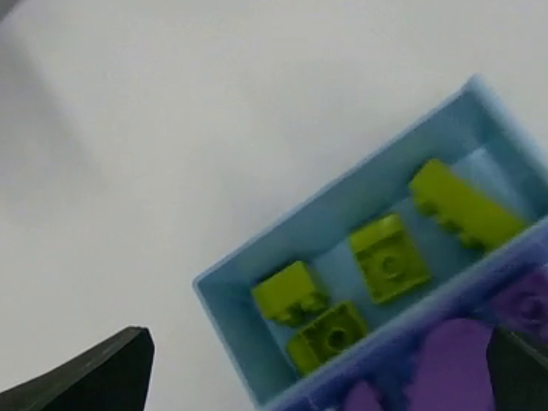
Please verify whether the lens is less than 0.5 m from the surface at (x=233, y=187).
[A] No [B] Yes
B
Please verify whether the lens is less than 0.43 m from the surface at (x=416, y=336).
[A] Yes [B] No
A
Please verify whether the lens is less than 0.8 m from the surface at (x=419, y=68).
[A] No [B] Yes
B
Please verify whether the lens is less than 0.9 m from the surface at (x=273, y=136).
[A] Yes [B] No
A
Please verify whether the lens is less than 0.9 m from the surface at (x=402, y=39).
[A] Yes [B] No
A
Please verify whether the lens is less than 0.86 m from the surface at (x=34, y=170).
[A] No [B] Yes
B
